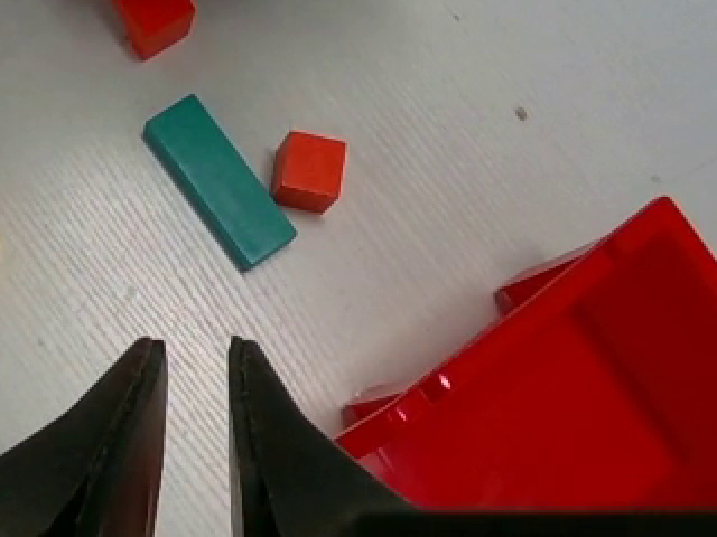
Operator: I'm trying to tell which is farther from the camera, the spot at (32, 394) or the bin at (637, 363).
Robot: The bin at (637, 363).
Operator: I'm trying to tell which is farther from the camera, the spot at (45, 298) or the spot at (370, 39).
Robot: The spot at (370, 39).
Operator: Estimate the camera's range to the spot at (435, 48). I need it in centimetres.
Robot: Approx. 42.1 cm.
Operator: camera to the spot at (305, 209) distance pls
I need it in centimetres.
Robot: Approx. 37.8 cm.
